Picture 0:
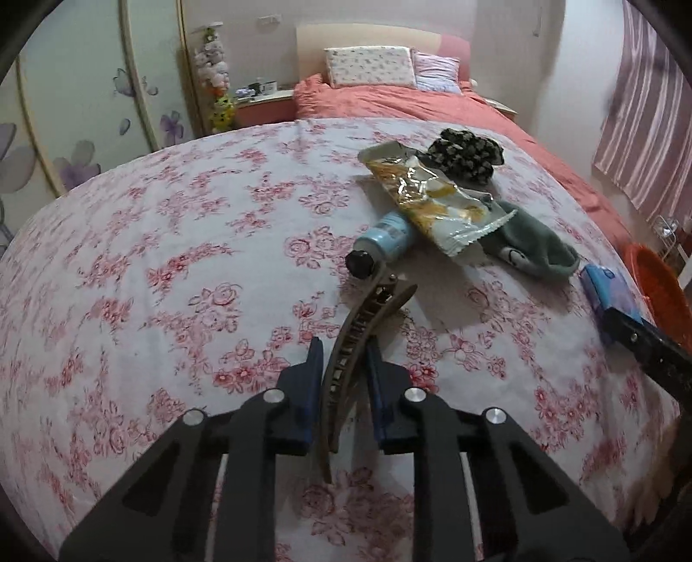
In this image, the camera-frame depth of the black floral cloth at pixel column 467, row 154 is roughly twenty-one centimetres.
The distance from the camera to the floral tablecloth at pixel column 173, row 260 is seventeen centimetres.
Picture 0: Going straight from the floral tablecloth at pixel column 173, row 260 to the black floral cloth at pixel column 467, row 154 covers twenty-seven centimetres.
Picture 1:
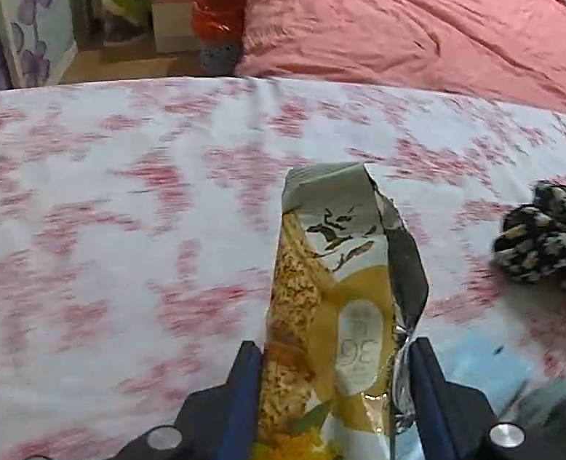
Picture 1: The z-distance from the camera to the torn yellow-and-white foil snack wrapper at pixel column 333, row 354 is eleven centimetres.
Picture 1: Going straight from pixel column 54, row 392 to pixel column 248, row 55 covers one hundred centimetres.
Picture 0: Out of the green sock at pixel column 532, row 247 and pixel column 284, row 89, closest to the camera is the green sock at pixel column 532, row 247.
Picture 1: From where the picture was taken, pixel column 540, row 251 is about twenty centimetres away.
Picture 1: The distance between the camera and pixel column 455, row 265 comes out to twenty-three centimetres.
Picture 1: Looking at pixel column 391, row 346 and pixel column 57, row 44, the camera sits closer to pixel column 391, row 346.
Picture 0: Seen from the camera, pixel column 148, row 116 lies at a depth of ninety-six centimetres.
